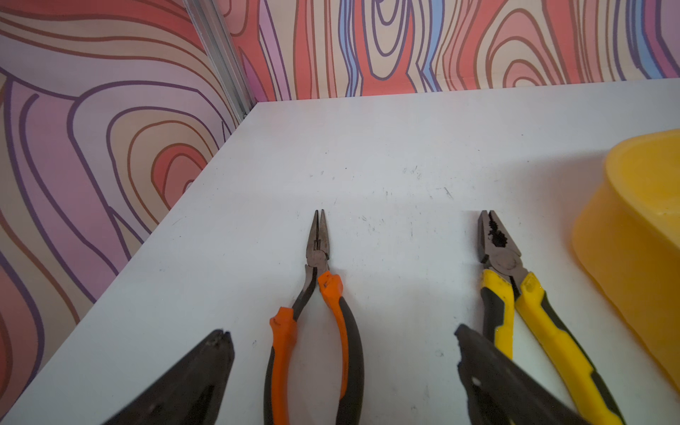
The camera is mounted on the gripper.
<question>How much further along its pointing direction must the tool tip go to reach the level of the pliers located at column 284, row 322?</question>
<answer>around 4.8 cm</answer>
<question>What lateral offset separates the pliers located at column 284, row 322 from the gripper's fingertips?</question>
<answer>left 3.8 cm</answer>
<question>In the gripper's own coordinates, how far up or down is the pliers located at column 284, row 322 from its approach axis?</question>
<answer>down 4.7 cm</answer>
